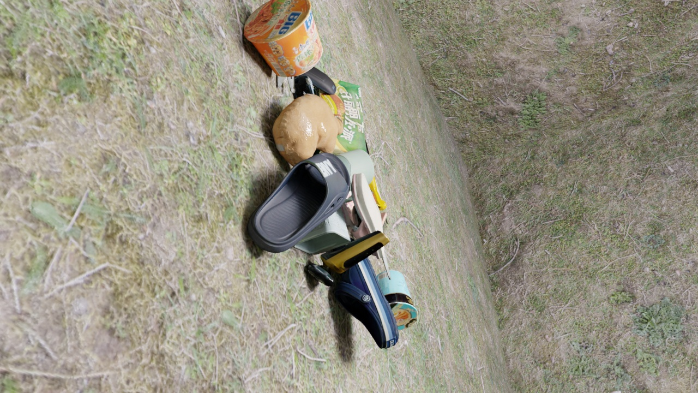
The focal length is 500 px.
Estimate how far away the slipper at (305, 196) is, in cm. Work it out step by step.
Edge pixels: (252, 241), (344, 164)
Real size parallel to the image plane ≈ 21.1 cm
Size in the image = √((344 − 252)² + (241 − 164)²) = 120 px
Distance = focal length × real size ÷ size in the image = 500 × 21.1 ÷ 120 = 87.9 cm
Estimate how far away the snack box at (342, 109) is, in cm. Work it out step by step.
Edge pixels: (334, 78), (346, 152)
Real size parallel to the image plane ≈ 18.0 cm
Size in the image = √((346 − 334)² + (152 − 78)²) = 75 px
Distance = focal length × real size ÷ size in the image = 500 × 18.0 ÷ 75 = 120.0 cm
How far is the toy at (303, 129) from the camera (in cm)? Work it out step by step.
Edge pixels: (274, 141), (341, 119)
Real size parallel to the image plane ≈ 14.9 cm
Size in the image = √((341 − 274)² + (141 − 119)²) = 71 px
Distance = focal length × real size ÷ size in the image = 500 × 14.9 ÷ 71 = 104.9 cm
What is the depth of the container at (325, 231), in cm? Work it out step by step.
Edge pixels: (294, 248), (342, 210)
Real size parallel to the image plane ≈ 11.9 cm
Size in the image = √((342 − 294)² + (248 − 210)²) = 61 px
Distance = focal length × real size ÷ size in the image = 500 × 11.9 ÷ 61 = 97.5 cm
